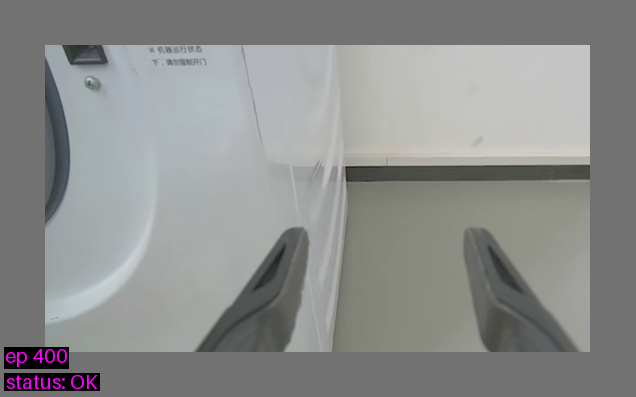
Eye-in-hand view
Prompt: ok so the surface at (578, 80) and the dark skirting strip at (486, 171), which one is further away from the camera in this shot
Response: The dark skirting strip at (486, 171).

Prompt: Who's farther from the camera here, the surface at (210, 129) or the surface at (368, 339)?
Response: The surface at (368, 339).

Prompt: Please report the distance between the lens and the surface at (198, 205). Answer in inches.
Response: 11.4 inches.

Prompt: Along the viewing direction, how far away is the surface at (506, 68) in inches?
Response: 30.4 inches.

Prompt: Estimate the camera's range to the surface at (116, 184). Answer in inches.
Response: 12.4 inches.

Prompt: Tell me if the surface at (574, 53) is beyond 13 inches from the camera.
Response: Yep.

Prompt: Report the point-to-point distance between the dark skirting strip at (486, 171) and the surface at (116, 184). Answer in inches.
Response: 32.3 inches.

